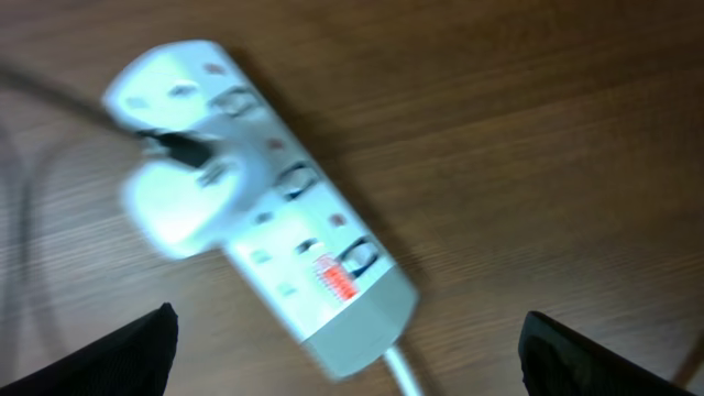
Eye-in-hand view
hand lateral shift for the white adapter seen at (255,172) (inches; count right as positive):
-1.7
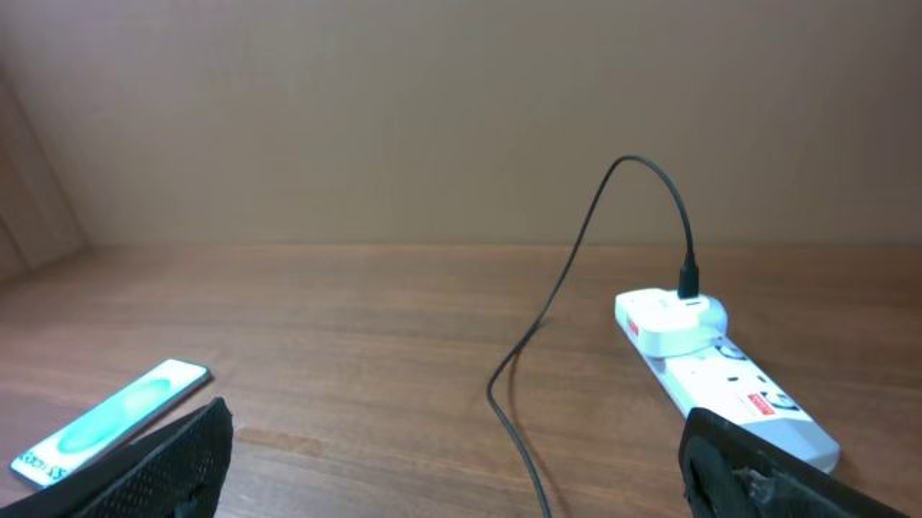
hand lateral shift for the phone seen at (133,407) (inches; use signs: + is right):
-11.4
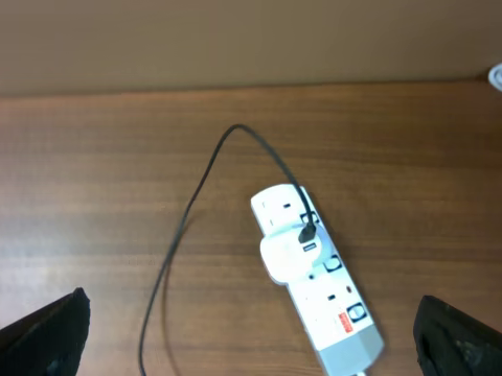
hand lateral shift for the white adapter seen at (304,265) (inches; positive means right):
2.0
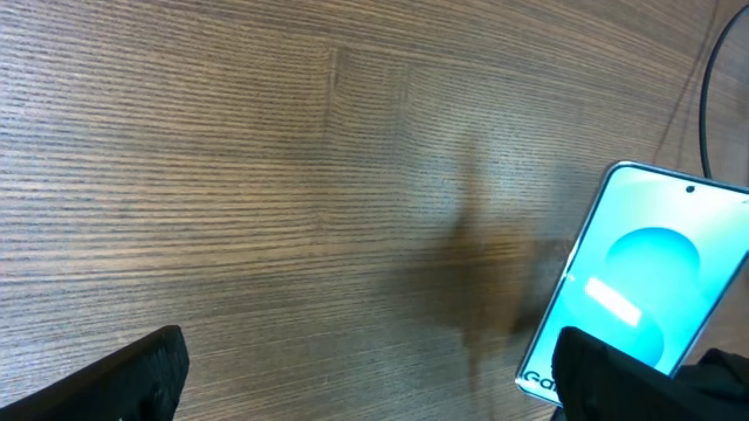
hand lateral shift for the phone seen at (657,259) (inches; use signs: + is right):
5.1
